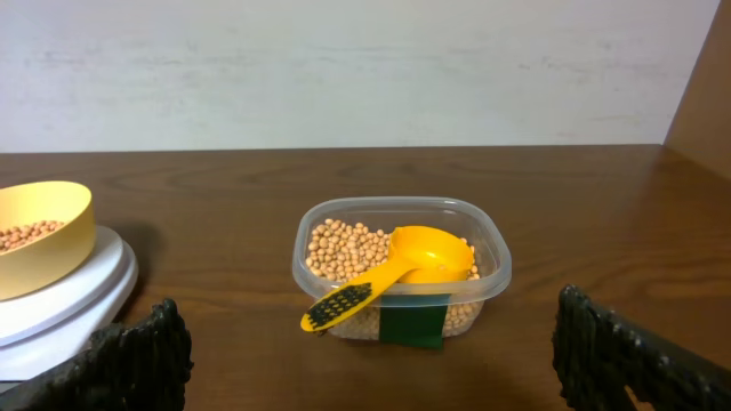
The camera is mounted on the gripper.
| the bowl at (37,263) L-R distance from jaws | 23.3 centimetres to the left. |
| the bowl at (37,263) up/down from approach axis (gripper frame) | 7.6 centimetres down. |
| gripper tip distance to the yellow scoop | 18.3 centimetres. |
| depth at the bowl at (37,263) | 26.2 centimetres. |
